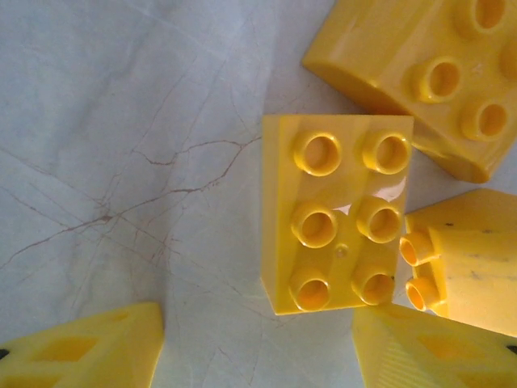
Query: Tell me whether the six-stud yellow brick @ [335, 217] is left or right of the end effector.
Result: right
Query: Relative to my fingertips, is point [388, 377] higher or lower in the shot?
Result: lower
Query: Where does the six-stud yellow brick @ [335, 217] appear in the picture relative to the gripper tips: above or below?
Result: above
